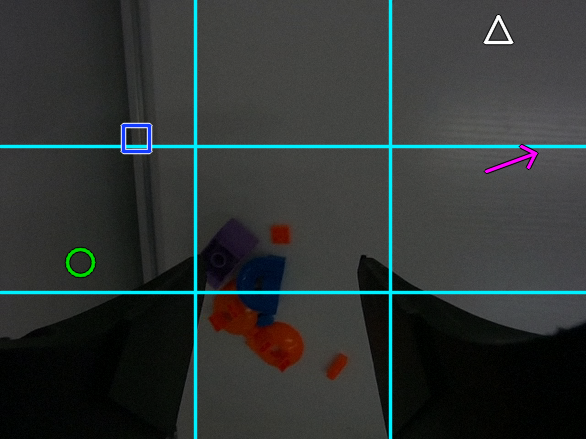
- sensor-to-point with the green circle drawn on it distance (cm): 34.7
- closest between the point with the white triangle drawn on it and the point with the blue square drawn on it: point with the white triangle drawn on it
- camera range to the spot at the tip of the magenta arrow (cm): 26.5
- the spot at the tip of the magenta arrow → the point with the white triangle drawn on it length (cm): 9.3
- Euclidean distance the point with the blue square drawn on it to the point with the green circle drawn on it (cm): 13.7
